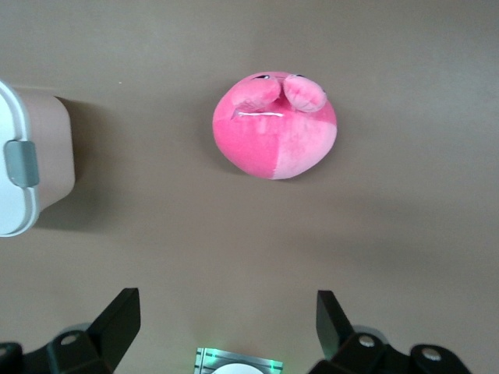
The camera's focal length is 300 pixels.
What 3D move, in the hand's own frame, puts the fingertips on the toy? Go 44 millimetres to the right, 120 millimetres up and 249 millimetres forward.
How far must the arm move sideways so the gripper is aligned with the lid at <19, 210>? For the lid at <19, 210>: 321 millimetres to the left.
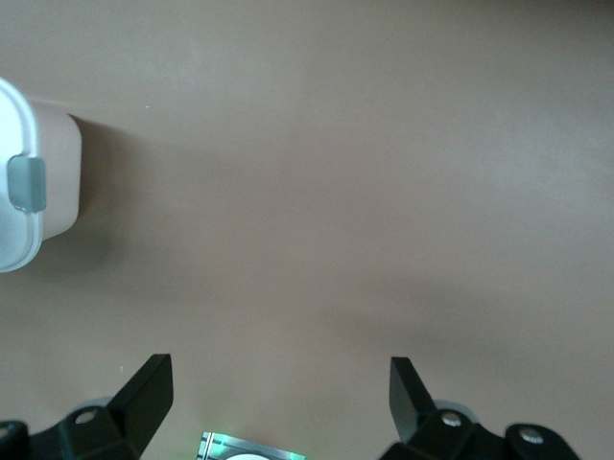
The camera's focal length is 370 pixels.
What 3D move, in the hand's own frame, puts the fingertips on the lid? Go 321 millimetres to the left, 103 millimetres up and 281 millimetres forward.
